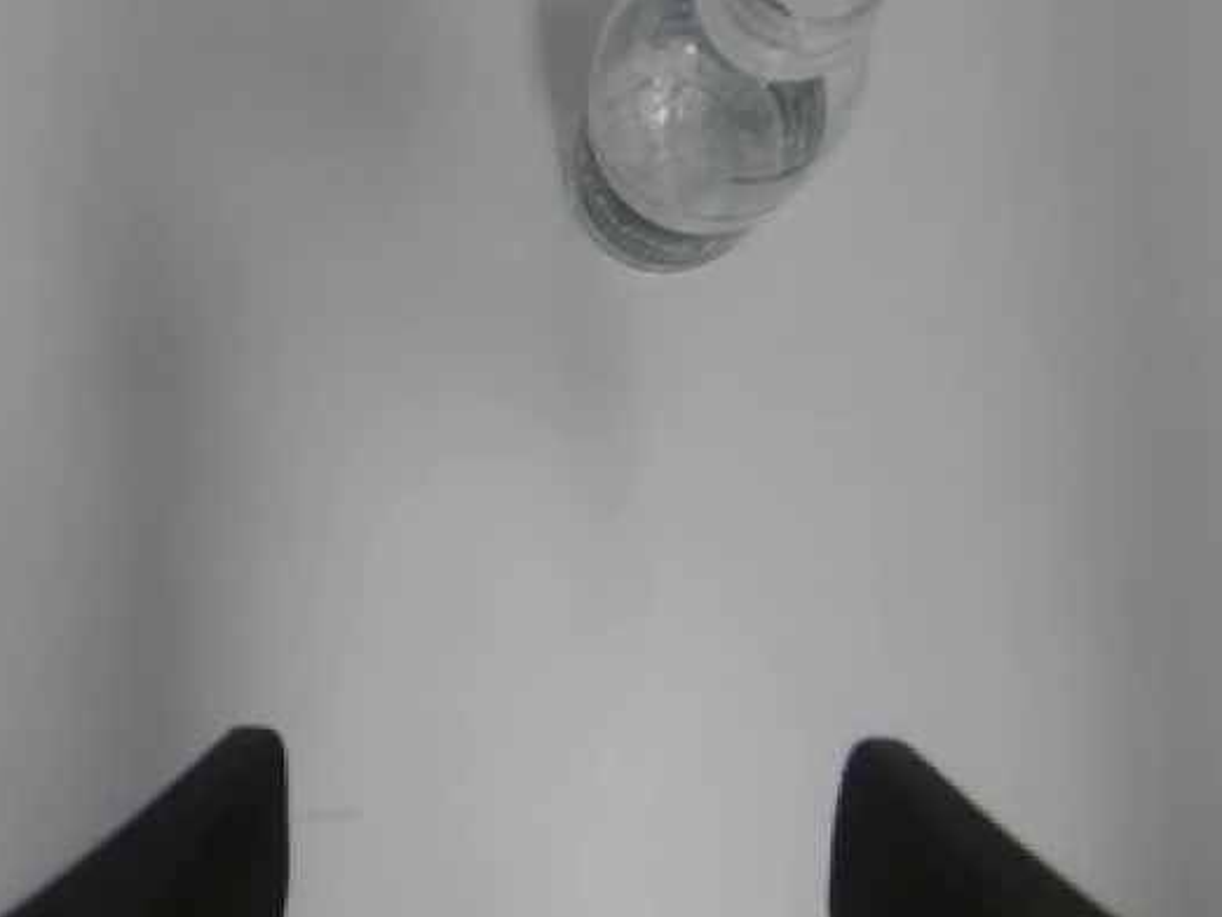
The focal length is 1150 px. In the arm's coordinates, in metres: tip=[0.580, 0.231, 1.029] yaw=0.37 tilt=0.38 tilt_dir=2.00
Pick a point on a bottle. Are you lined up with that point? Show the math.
Bottle: at (730, 64)
Where the gripper would land: (581, 594)
Offset right in the picture ≈ 0.031 m
Offset up in the picture ≈ 0.122 m
Picture right, in the arm's axes = (cos(yaw), sin(yaw)) = (cos(0.37), sin(0.37)) = (0.932, 0.362)
Picture up, in the arm's axes = (-sin(yaw), cos(yaw)) = (-0.362, 0.932)
Move = offset right · picture right + offset up · picture up = 0.031 · (0.932, 0.362) + 0.122 · (-0.362, 0.932) = (-0.015, 0.125) m
Target = tip + move = (0.580, 0.231) + (-0.015, 0.125) = (0.565, 0.356) m
Length of the move = √((-0.015)² + 0.125²) = 0.126 m
Lined up (within 0.02 m)? 0.126 ≥ 0.02, so no
